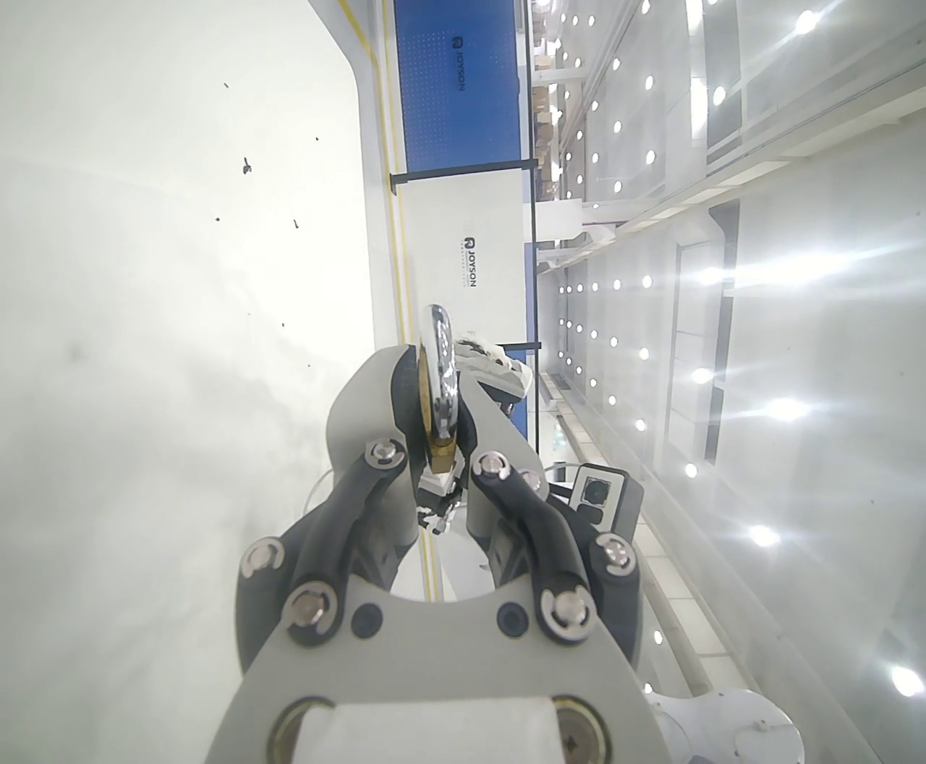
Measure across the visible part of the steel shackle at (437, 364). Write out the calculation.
True size ~ 5.6 cm
Edge pixels: (436, 304), (441, 474)
Size in pixels = sqrt((441 - 436)**2 + (474 - 304)**2) = 170 px
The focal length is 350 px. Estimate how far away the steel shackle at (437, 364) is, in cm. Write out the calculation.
Depth = focal length * true size / size in pixels = 350 * 5.6 / 170 = 11.5 cm
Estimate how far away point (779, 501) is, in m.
3.553
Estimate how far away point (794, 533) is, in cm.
340.2
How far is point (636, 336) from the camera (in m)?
5.648
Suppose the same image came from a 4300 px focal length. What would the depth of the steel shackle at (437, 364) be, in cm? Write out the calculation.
Depth = focal length * true size / size in pixels = 4300 * 5.6 / 170 = 141.6 cm
